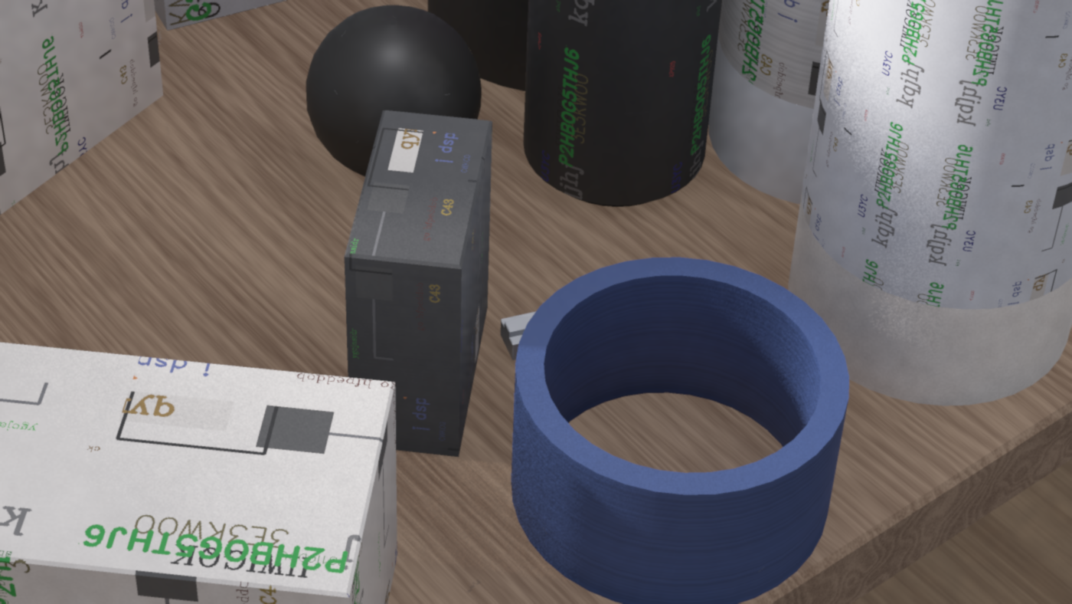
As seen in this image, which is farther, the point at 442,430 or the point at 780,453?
the point at 442,430

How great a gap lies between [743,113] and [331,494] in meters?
0.243

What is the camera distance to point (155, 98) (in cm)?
78.9

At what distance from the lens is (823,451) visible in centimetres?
62.1

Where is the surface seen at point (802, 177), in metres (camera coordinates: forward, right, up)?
(0.756, 0.086, 0.040)

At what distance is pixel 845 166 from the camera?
2.172ft

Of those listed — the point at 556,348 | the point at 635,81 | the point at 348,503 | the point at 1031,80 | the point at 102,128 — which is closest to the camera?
the point at 348,503

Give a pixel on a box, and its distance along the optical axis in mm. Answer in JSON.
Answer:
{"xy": [422, 272], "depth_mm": 628}

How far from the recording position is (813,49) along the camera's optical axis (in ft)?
2.366

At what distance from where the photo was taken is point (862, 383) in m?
0.703

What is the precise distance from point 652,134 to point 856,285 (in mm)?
90

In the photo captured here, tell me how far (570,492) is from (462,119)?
4.62 inches

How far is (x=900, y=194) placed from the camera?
2.134 feet

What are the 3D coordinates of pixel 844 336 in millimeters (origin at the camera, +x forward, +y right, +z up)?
(698, 92, -10)

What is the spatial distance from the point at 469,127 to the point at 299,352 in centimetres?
9.2

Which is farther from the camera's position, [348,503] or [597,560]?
[597,560]

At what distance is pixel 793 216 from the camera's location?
75.9cm

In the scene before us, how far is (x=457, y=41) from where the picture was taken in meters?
0.742
